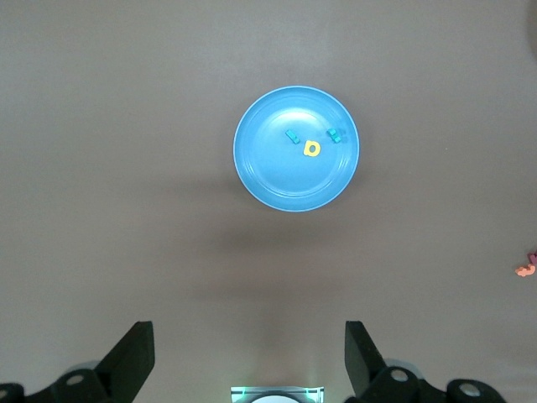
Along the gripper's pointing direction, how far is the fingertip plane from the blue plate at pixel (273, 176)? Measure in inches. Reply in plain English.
For the fingertips to be even with the blue plate at pixel (273, 176), the arm must advance 15.1 in.
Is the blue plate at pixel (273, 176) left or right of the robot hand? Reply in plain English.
Relative to my fingers, the blue plate at pixel (273, 176) is on my right.
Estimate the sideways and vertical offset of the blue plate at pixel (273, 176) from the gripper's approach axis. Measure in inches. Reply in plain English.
The alignment correction needed for the blue plate at pixel (273, 176) in the tool frame is 0.6 in right and 3.0 in up.
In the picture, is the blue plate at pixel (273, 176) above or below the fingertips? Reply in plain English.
The blue plate at pixel (273, 176) appears above the fingertips in the picture.
